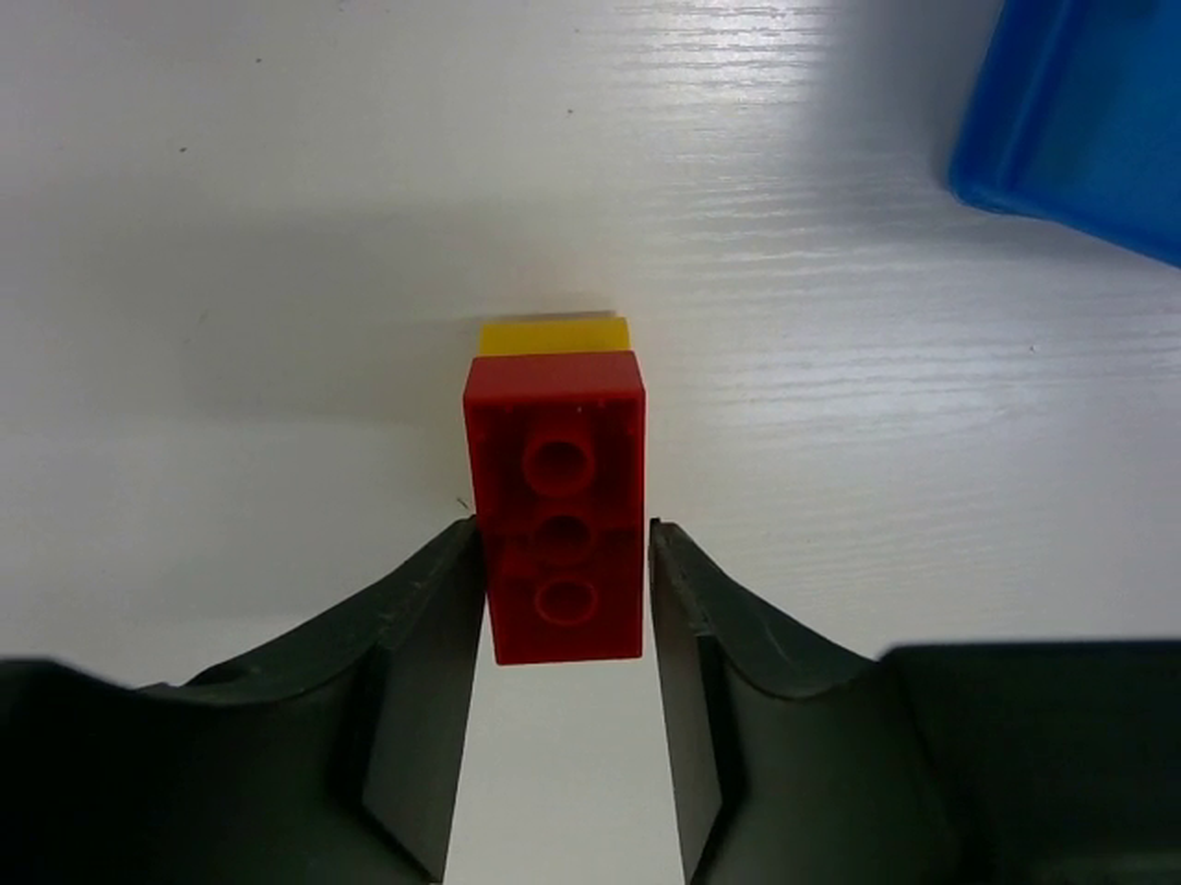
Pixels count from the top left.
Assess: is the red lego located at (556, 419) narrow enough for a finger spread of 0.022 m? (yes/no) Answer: no
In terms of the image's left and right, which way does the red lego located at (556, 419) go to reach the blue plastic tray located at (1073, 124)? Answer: right
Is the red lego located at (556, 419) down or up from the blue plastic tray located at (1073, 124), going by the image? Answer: down
